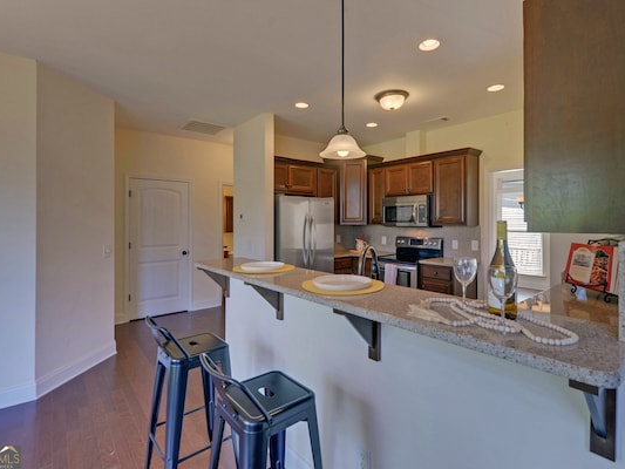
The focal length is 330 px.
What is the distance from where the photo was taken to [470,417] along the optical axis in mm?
1060

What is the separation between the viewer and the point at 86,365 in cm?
326

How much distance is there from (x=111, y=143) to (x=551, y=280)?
4769 millimetres

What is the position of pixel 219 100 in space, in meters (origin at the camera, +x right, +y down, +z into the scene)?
(-0.98, -1.42, 3.53)

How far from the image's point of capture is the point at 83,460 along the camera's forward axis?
6.61 feet

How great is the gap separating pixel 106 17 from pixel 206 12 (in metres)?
0.66

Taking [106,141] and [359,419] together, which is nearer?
[359,419]

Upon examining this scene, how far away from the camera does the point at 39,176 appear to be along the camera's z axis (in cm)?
277

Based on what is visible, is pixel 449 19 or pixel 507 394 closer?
pixel 507 394

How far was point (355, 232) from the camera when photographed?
221 inches

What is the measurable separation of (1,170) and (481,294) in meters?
4.87

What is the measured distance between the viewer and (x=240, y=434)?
1106 millimetres

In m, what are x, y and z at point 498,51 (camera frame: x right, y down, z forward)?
(1.42, -1.40, 2.45)

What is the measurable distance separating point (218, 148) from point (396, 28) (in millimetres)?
3867

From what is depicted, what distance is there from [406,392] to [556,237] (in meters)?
2.72

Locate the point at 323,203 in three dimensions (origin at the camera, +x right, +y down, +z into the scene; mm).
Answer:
(152, -427, 4529)

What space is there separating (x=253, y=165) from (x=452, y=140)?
2663mm

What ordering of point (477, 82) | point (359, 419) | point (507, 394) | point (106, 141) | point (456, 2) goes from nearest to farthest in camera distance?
point (507, 394)
point (359, 419)
point (456, 2)
point (477, 82)
point (106, 141)

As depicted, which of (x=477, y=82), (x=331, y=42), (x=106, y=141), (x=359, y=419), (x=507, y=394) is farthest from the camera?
(x=106, y=141)

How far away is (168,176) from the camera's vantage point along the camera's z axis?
5.01 metres

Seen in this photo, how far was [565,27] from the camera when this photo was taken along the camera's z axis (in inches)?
40.6

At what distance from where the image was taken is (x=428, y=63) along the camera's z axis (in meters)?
2.67
